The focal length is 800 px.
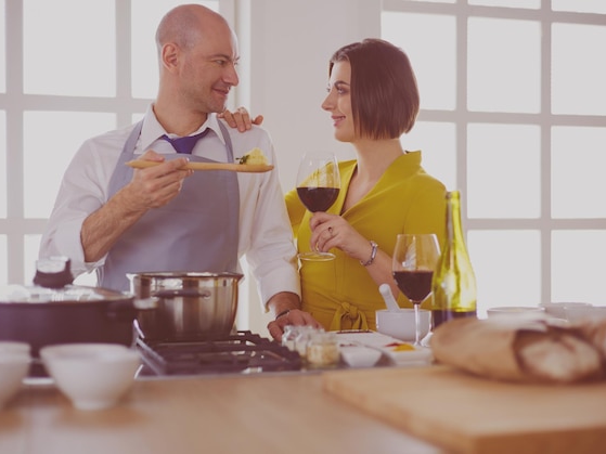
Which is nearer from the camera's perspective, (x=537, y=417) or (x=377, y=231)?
(x=537, y=417)

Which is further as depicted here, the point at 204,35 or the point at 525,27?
the point at 525,27

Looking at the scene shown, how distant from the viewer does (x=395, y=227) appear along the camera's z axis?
234cm

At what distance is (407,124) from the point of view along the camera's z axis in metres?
2.50

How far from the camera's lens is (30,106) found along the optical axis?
11.2 ft

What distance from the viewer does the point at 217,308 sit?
1525 millimetres

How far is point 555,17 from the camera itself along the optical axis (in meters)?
4.17

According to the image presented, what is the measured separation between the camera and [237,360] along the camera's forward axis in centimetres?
129

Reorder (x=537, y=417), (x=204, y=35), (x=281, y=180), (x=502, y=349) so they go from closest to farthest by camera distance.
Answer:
(x=537, y=417) → (x=502, y=349) → (x=204, y=35) → (x=281, y=180)

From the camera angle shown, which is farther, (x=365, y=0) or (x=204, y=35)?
(x=365, y=0)

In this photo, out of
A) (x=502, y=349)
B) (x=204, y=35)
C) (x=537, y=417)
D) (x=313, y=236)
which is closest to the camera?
(x=537, y=417)

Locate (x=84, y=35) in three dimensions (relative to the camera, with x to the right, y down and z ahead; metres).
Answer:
(-0.97, -0.85, 3.52)

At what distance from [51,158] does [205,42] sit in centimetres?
124

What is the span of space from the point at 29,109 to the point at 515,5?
2.48 meters

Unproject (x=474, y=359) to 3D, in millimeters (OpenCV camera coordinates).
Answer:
(225, 174, 1051)

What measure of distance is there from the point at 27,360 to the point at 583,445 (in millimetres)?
686

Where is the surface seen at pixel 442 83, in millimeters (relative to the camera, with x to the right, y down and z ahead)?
(708, -724, 4051)

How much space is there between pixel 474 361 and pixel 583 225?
3423mm

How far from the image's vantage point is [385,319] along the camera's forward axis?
1.66 metres

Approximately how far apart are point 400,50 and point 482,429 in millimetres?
1877

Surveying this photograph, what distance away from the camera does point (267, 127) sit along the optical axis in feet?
11.5

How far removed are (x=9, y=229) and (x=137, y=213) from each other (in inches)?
61.5

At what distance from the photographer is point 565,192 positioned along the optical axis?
168 inches
